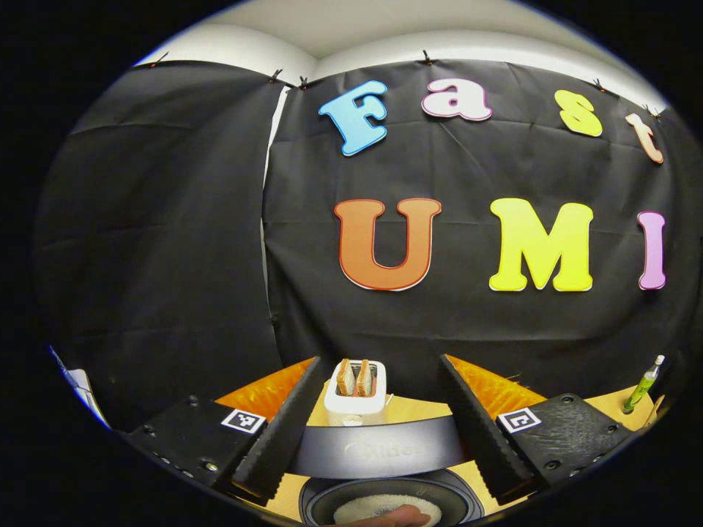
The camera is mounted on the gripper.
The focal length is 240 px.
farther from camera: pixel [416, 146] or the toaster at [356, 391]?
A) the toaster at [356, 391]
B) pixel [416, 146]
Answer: B
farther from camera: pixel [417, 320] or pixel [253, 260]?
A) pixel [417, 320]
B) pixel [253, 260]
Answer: B
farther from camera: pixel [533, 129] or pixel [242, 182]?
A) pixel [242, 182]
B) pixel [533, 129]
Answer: A
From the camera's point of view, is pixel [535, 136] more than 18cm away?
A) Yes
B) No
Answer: A
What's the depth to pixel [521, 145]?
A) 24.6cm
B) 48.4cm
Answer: B
